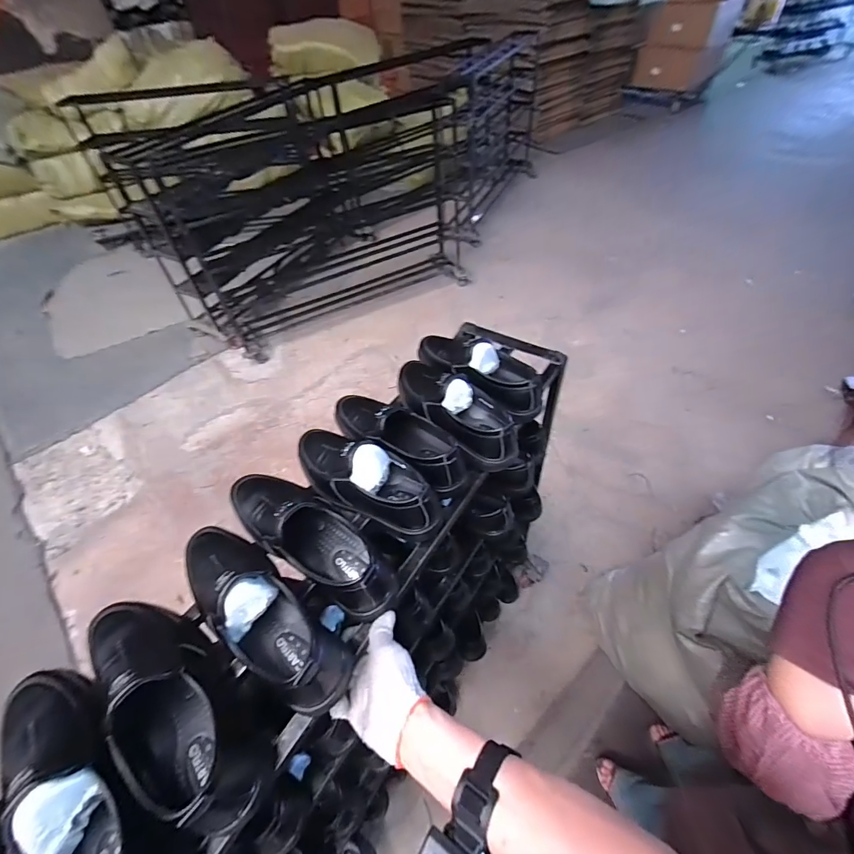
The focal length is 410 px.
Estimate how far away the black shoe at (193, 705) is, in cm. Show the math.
Opposite edges: (105, 607), (237, 828)
Physical size across the view: about 27.6 cm
Size in the image = sqrt((237 - 105)^2 + (828 - 607)^2) = 257 px
Distance from the camera = focal length * physical size / size in the image = 410 * 27.6 / 257 = 44.0 cm
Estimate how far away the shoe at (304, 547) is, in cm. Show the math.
Opposite edges: (238, 479), (394, 606)
Physical size across the view: about 27.1 cm
Size in the image = sqrt((394 - 238)^2 + (606 - 479)^2) = 201 px
Distance from the camera = focal length * physical size / size in the image = 410 * 27.1 / 201 = 55.3 cm
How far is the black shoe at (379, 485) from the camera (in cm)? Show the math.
Opposite edges: (298, 444), (443, 517)
Physical size across the view: about 23.7 cm
Size in the image = sqrt((443 - 298)^2 + (517 - 444)^2) = 162 px
Distance from the camera = focal length * physical size / size in the image = 410 * 23.7 / 162 = 60.0 cm
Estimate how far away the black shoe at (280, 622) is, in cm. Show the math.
Opposite edges: (192, 536), (337, 701)
Physical size across the view: about 26.4 cm
Size in the image = sqrt((337 - 192)^2 + (701 - 536)^2) = 220 px
Distance from the camera = focal length * physical size / size in the image = 410 * 26.4 / 220 = 49.2 cm
